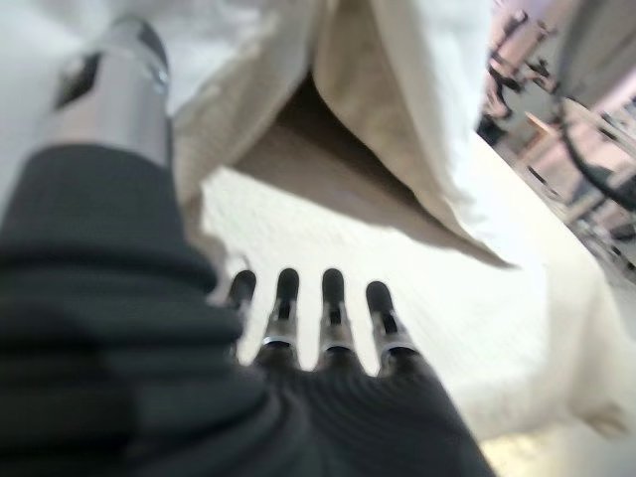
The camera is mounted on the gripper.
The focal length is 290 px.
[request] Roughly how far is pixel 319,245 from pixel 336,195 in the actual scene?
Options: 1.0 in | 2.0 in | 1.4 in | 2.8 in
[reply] 2.8 in
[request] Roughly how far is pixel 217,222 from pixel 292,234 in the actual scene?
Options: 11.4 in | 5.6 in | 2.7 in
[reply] 2.7 in
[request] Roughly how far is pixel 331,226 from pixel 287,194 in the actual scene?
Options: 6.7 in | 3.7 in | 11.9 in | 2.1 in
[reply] 2.1 in
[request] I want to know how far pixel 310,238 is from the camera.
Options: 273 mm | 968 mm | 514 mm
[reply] 273 mm
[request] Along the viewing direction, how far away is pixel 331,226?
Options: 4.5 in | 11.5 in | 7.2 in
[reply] 11.5 in
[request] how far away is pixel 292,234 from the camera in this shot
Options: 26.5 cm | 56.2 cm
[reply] 26.5 cm
